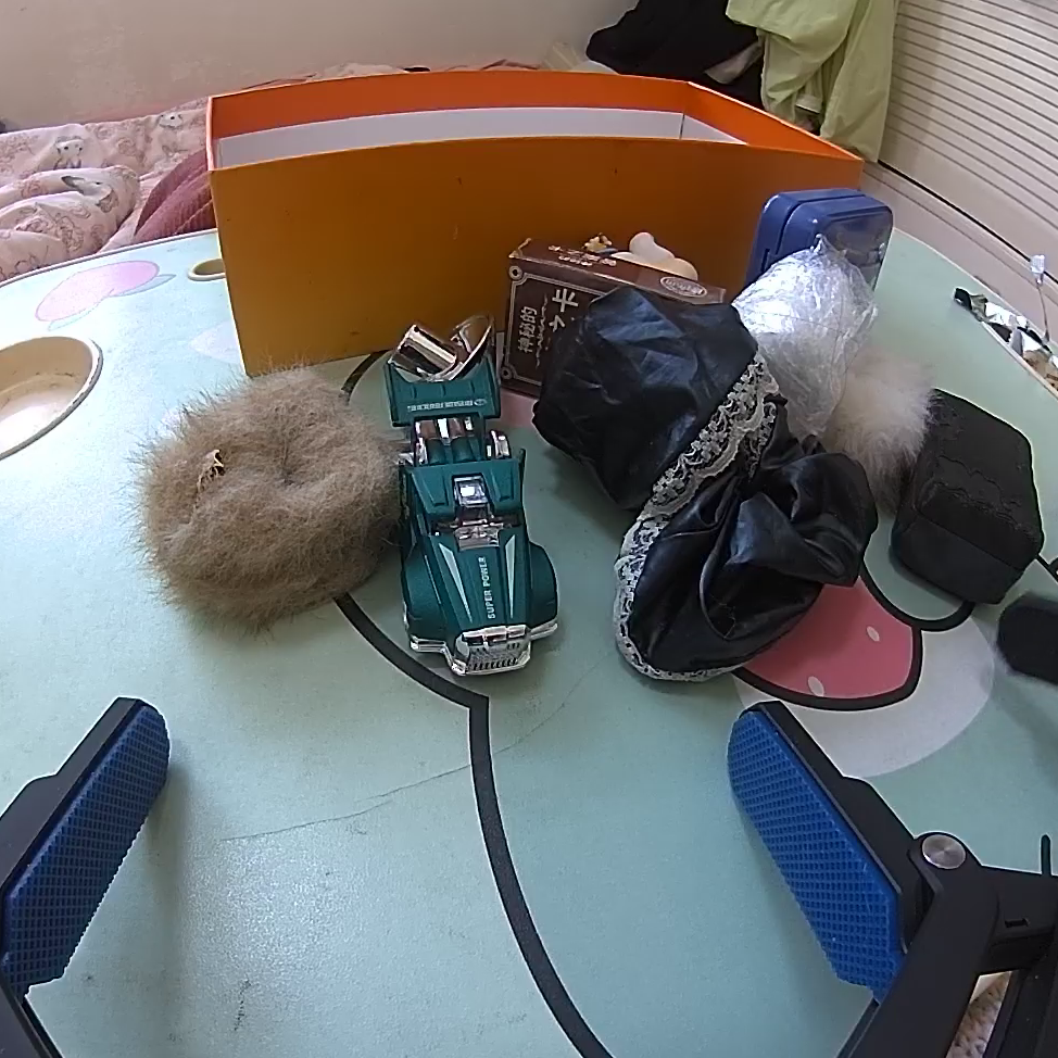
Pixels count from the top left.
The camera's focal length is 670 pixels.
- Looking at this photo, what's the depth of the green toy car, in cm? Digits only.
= 12.1
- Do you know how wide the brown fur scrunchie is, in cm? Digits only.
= 5.3
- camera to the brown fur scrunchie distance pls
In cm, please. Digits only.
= 11.8
